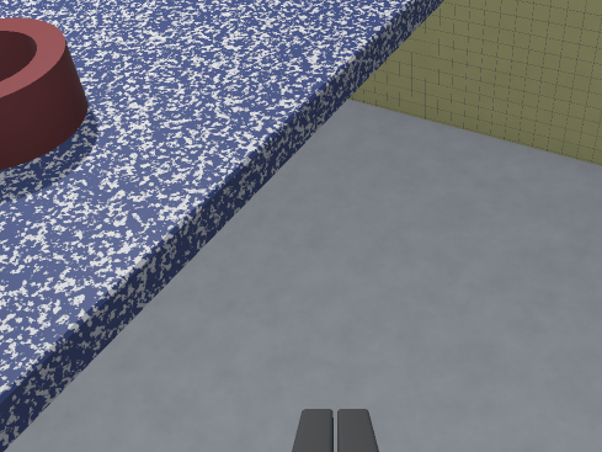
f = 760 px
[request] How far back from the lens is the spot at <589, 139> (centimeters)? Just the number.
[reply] 169
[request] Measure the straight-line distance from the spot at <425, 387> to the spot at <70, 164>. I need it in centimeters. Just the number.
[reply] 97
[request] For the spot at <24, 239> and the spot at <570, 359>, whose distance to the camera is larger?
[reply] spot at <570, 359>
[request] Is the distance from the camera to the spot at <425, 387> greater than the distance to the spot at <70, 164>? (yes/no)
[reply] Yes
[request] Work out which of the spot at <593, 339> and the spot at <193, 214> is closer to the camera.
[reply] spot at <193, 214>
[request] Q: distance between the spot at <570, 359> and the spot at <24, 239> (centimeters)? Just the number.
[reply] 112
